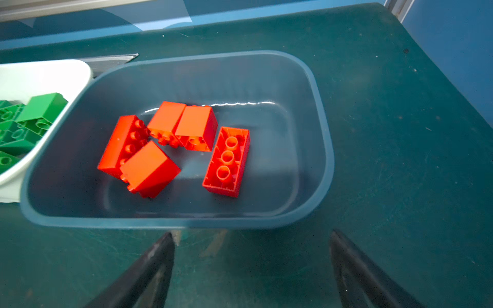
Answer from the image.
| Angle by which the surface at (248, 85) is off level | 85° |
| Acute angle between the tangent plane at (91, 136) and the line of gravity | 8° |
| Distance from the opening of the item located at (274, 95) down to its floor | 6.4 cm |
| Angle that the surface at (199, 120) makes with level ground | 2° |
